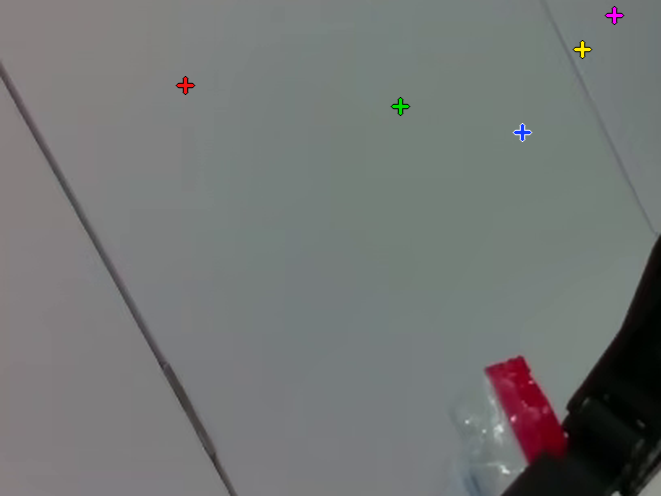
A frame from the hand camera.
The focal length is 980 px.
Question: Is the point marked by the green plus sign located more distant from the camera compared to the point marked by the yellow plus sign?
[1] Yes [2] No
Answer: 2

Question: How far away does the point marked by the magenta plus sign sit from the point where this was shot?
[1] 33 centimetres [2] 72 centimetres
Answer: 2

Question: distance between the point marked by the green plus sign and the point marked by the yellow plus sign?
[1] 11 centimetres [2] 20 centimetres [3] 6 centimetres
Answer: 2

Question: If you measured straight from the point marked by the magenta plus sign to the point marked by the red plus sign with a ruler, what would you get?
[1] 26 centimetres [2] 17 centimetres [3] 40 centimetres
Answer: 3

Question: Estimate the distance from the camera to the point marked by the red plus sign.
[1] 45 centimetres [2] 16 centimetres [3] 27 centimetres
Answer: 1

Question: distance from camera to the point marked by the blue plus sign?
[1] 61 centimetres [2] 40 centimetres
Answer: 1

